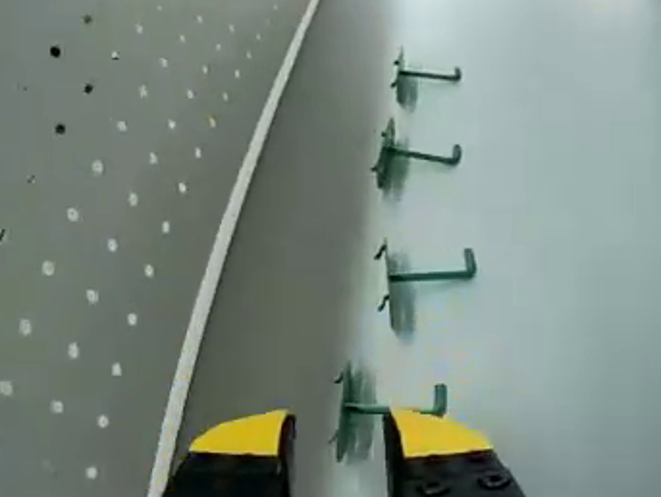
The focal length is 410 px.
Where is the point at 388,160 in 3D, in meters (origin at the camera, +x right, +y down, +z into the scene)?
(0.032, -0.049, 0.222)

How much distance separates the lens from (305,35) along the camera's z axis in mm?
357

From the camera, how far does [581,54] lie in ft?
0.708

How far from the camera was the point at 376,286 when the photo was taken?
195 millimetres

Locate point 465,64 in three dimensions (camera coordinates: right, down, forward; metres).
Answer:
(0.094, -0.126, 0.251)

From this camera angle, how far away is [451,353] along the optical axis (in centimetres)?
16.4

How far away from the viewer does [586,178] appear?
6.92 inches

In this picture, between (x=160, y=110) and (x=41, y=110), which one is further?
(x=160, y=110)

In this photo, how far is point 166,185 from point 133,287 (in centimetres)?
5.7

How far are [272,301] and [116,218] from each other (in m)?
0.091

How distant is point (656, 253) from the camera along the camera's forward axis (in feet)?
0.468

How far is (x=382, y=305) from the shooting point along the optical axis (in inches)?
6.95

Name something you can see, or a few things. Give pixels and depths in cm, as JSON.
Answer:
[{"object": "upright pegboard", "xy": [0, 156], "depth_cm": 11.4}, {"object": "white table", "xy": [617, 234], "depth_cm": 15.6}]

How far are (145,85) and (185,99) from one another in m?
0.033

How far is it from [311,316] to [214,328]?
0.059 meters

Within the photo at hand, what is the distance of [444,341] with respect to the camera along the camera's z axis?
168 mm

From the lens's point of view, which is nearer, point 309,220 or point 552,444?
point 552,444

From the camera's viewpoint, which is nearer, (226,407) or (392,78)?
(226,407)
